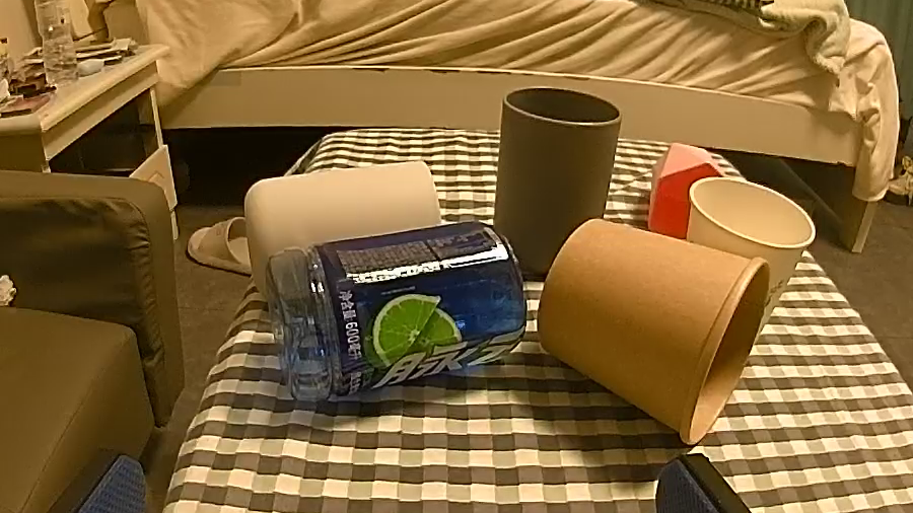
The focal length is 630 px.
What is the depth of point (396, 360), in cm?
26.5
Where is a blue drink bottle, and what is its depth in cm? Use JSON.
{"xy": [379, 310], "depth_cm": 25.9}
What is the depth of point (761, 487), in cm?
23.6
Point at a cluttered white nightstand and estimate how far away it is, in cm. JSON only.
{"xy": [29, 141], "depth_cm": 82.5}
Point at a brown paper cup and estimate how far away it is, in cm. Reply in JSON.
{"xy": [650, 314], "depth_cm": 24.2}
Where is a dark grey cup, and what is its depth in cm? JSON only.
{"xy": [560, 136], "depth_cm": 32.6}
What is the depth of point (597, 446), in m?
0.26
